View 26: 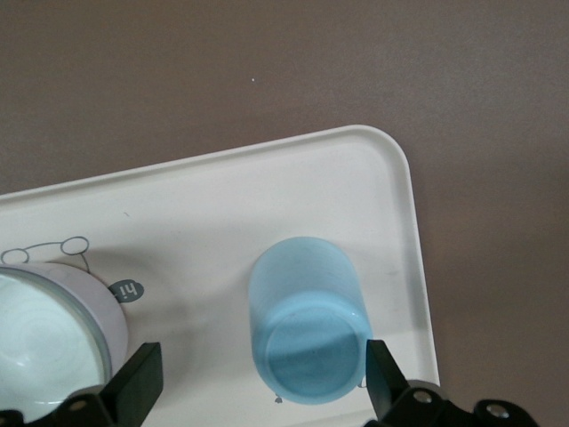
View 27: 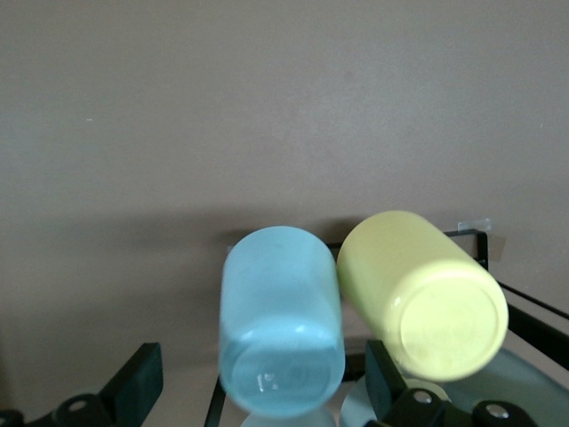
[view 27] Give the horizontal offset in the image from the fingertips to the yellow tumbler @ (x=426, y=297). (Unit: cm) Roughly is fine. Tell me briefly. It comes to 7 cm right.
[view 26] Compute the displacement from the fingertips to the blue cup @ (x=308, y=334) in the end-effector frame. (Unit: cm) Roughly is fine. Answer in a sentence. 2 cm right, 1 cm up and 1 cm back to get there.
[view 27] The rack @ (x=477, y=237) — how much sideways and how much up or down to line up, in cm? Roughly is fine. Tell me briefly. 18 cm right and 3 cm up, then it's aligned.
